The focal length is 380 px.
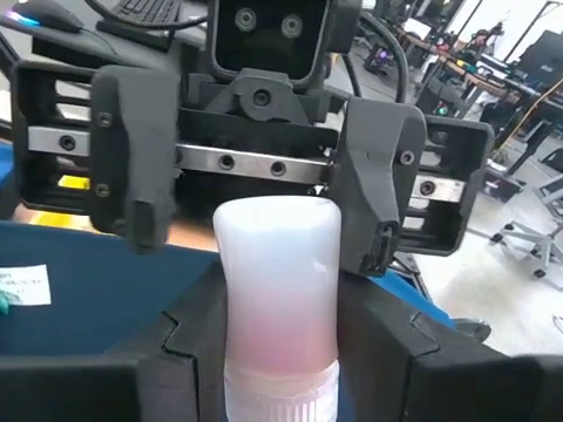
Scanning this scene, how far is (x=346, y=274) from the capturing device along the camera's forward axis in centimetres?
9.8

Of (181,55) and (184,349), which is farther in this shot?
(181,55)

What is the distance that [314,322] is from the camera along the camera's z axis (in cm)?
9.3

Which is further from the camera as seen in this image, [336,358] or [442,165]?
[442,165]

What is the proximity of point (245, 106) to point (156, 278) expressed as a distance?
0.204 metres

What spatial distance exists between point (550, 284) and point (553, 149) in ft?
7.369

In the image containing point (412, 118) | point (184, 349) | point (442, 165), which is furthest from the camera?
point (442, 165)

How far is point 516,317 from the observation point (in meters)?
2.506

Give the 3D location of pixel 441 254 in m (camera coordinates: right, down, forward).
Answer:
(0.062, 0.017, 0.154)

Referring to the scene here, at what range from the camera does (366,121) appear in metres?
0.119

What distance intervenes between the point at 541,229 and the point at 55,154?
449.7 cm

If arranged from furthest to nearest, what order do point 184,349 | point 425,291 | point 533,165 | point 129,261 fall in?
point 533,165 > point 425,291 > point 129,261 > point 184,349

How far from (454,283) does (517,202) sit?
227.0 centimetres

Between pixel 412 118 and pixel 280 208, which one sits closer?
pixel 280 208

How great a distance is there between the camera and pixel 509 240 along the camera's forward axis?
335.3 cm

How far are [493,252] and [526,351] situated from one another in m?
0.996

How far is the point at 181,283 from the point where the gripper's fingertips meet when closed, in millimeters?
217

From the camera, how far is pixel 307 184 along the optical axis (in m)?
0.148

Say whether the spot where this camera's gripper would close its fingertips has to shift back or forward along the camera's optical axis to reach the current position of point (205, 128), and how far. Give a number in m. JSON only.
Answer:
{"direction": "forward", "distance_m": 0.030}

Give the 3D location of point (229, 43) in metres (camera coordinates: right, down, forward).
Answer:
(-0.021, -0.068, 0.153)

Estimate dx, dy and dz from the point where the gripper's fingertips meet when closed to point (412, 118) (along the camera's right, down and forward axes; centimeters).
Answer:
(4.1, -4.9, 1.6)

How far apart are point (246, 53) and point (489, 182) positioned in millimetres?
4508

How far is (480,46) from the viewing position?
484.2 cm

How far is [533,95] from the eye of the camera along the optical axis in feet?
13.260

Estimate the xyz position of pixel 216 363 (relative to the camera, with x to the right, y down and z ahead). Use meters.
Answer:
(-0.014, 0.032, 0.077)

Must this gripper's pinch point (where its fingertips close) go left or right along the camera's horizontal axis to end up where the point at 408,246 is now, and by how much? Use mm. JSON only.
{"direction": "right", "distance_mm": 48}

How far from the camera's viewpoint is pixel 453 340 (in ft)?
0.215
